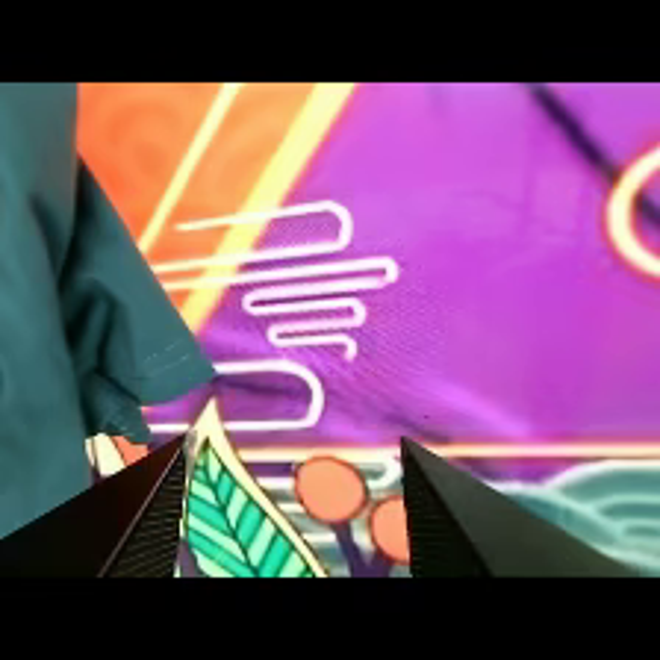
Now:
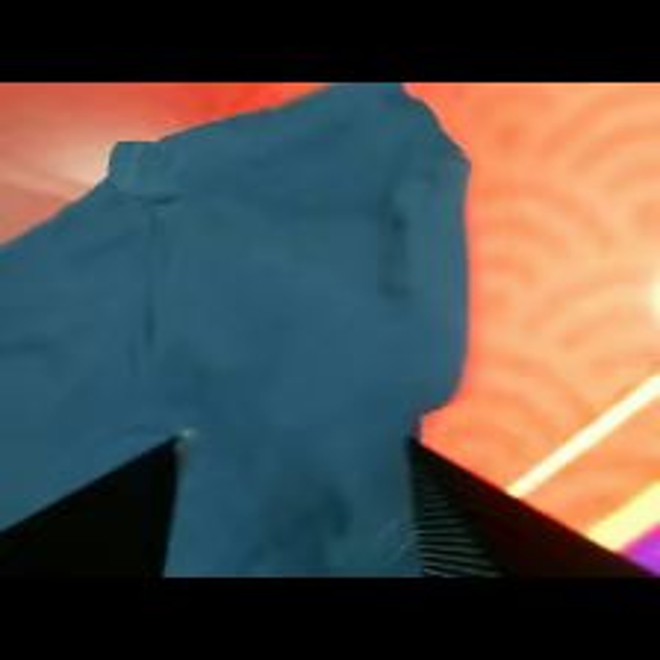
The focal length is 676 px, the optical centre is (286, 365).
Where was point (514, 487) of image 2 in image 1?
[196, 154]
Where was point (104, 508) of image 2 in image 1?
on the gripper
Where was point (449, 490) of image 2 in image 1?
on the gripper
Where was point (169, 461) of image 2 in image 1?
on the gripper
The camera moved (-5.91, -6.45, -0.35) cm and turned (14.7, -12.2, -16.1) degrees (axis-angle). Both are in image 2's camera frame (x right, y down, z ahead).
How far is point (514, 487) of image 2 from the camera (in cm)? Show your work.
Match in image 1: (196, 154)
Lens distortion: small
With the camera's turn undone = (196, 154) rotated by (-14.7, 12.2, 16.1) degrees = (376, 336)
Shift in y = 336 - 487 = -151 px
Pixels from centre = 336 - 365 = -29 px
Depth = (focal length * move down - pixels from centre * move ahead) / shift = (676 * (-6.45) - (-29) * (-0.35)) / (-151) = (-4360.2 - 10.15) / (-151) = -4370.35 / (-151) = 28.9 cm
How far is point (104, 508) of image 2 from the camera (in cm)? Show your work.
Match in image 1: it moves with the camera, so can't triangulate
Depth ≈ 14.6 cm
